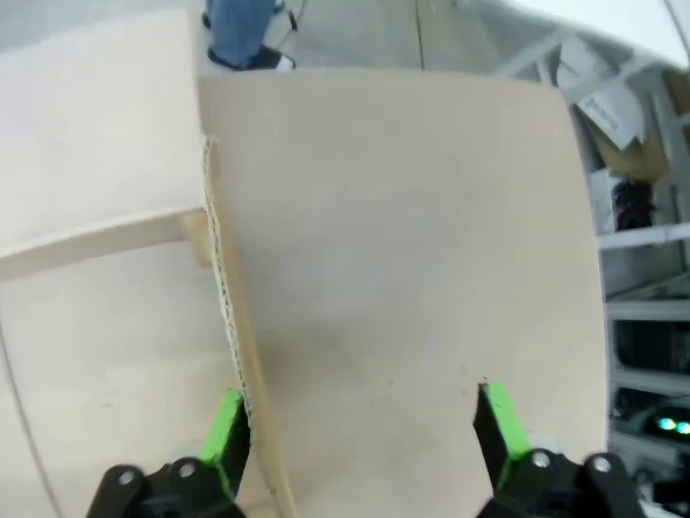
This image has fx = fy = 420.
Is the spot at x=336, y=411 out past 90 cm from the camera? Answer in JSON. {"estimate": false}
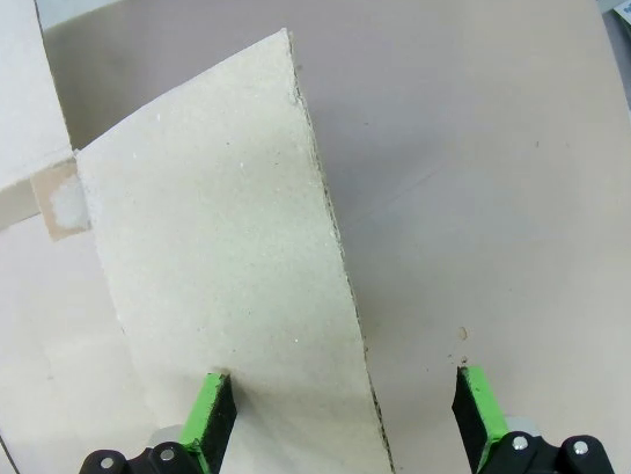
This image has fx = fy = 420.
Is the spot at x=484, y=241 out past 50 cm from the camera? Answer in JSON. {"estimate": false}
